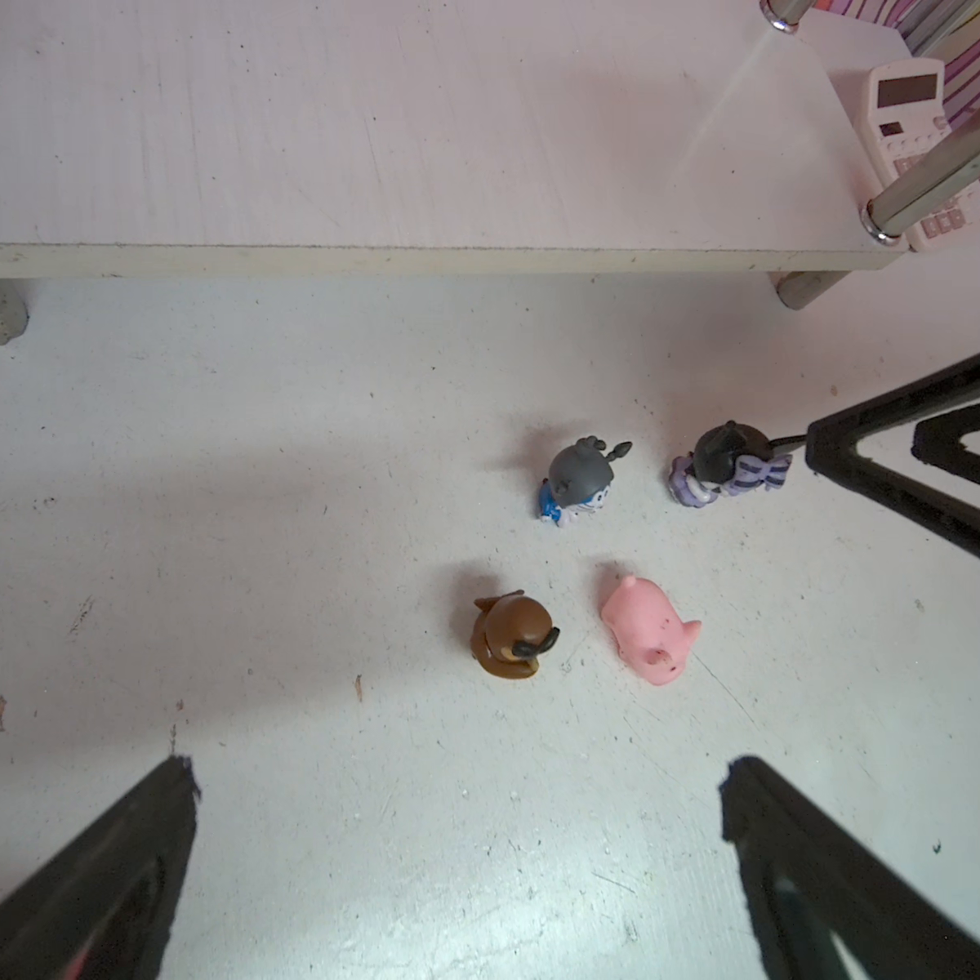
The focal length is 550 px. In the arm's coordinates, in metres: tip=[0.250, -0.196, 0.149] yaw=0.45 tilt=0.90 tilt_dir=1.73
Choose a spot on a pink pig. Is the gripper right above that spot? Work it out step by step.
Pink pig: pixel (653, 638)
Where the gripper would land: (341, 748)
Offset right in the image: about 0.130 m
Offset up in the image: about 0.040 m
Image right, in the arm's axes = (cos(yaw), sin(yaw)) = (cos(0.45), sin(0.45)) = (0.900, 0.435)
Image up, in the arm's axes = (-sin(yaw), cos(yaw)) = (-0.435, 0.900)
Move = offset right * image right + offset up * image up = 0.130 * (0.900, 0.435) + 0.040 * (-0.435, 0.900) = (0.100, 0.093) m
New position = tip + move = (0.250, -0.196) + (0.100, 0.093) = (0.350, -0.103) m
Distance to move = sqrt(0.100^2 + 0.093^2) = 0.137 m
Lined up (within 0.02 m)? 0.137 >= 0.02, so no
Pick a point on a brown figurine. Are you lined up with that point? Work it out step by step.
Brown figurine: pixel (517, 630)
Where the gripper would land: (341, 748)
Offset right in the image: about 0.057 m
Offset up in the image: about 0.039 m
Image right, in the arm's axes = (cos(yaw), sin(yaw)) = (cos(0.45), sin(0.45)) = (0.900, 0.435)
Image up, in the arm's axes = (-sin(yaw), cos(yaw)) = (-0.435, 0.900)
Move = offset right * image right + offset up * image up = 0.057 * (0.900, 0.435) + 0.039 * (-0.435, 0.900) = (0.034, 0.060) m
New position = tip + move = (0.250, -0.196) + (0.034, 0.060) = (0.284, -0.136) m
Distance to move = sqrt(0.034^2 + 0.060^2) = 0.069 m
Lined up (within 0.02 m)? 0.069 >= 0.02, so no
